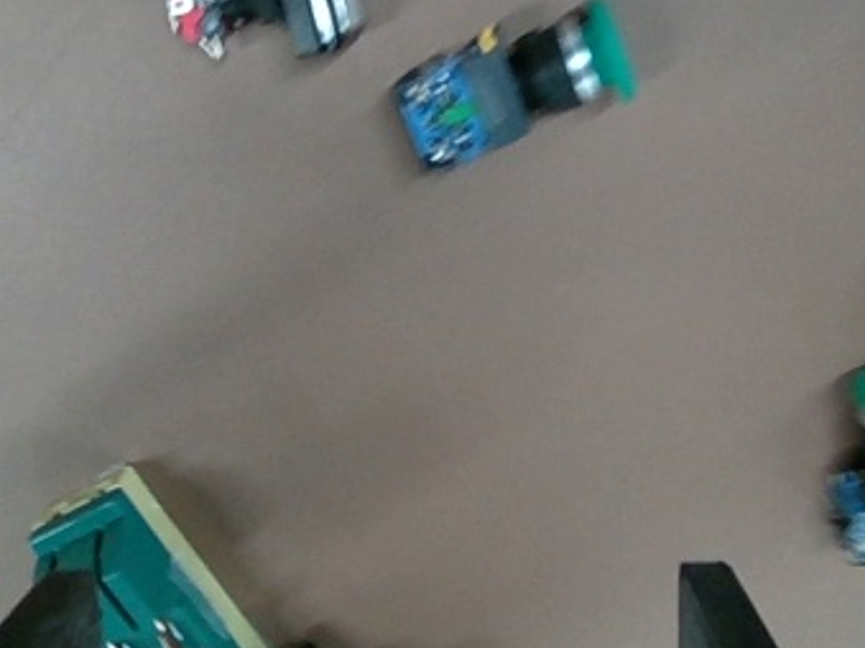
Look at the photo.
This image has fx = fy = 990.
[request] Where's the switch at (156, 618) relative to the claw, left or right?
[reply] Left
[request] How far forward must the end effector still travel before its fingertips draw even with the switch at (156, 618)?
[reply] 20.6 cm
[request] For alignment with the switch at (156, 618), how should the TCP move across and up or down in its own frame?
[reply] Left 10.3 cm, then down 11.8 cm
